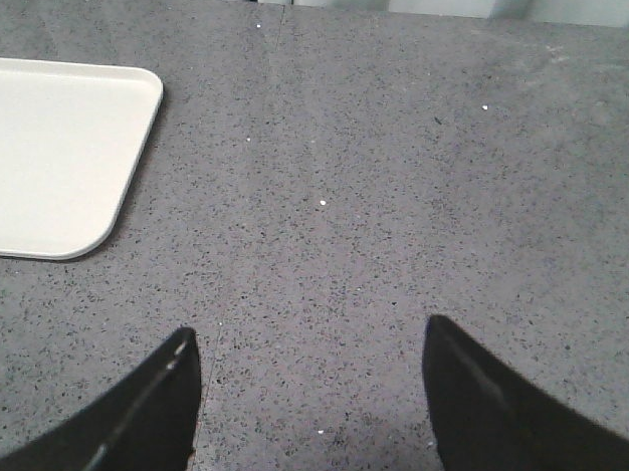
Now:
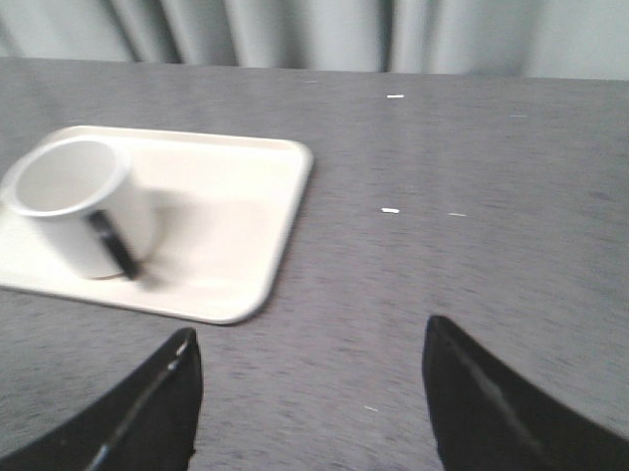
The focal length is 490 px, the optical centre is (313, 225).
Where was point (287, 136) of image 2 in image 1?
[141, 64]
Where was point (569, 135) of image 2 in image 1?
[417, 66]
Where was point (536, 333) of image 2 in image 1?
[375, 246]
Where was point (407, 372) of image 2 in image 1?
[256, 289]
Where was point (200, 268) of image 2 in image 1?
[39, 203]
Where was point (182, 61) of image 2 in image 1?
out of view
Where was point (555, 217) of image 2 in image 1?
[399, 142]
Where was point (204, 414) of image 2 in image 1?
[43, 348]
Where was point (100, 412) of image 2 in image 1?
on the gripper
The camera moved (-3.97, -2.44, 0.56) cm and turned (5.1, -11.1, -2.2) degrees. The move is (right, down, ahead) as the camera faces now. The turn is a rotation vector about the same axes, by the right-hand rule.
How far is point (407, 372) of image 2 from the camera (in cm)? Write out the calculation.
In image 1: (256, 289)
Lens distortion: small
Corrected for the turn = (256, 289) rotated by (-5.1, 11.1, 2.2) degrees = (348, 333)
Disparity in x = 348 - 407 = -59 px
Pixels from centre = 348 - 313 = 35 px
Depth = (focal length * move right - pixels from centre * move ahead) / disparity = (490 * (-3.97) - 35 * 0.56) / (-59) = (-1945.3 - 19.6) / (-59) = -1964.9 / (-59) = 33.3 cm
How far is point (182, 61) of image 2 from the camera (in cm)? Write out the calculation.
In image 1: out of view, so can't triangulate
Estimated depth ~ 69.6 cm
